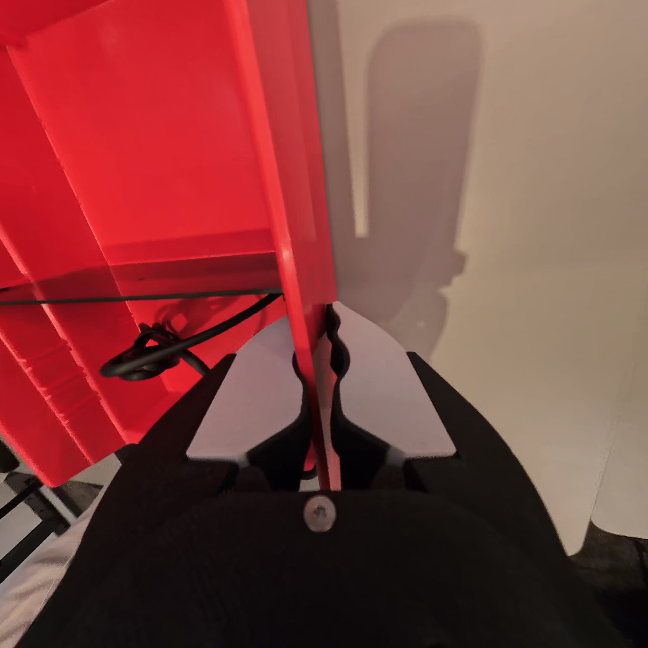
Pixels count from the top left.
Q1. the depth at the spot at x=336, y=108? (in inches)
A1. 5.4

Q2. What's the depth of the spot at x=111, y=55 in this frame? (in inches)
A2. 5.8

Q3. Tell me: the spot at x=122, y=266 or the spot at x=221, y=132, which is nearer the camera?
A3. spot at x=221, y=132

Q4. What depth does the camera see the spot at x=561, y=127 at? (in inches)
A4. 4.8

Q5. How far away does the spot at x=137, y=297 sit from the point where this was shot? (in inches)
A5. 4.9

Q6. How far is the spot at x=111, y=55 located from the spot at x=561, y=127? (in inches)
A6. 9.0

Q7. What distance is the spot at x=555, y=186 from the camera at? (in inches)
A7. 5.1

